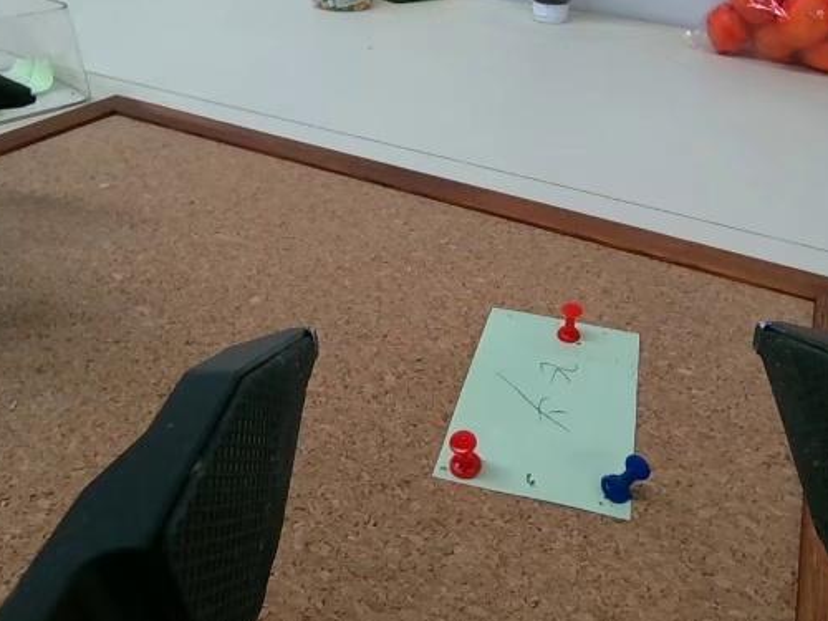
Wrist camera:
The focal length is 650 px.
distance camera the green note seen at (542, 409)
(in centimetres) 18.7
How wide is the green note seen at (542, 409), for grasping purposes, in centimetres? 5.1
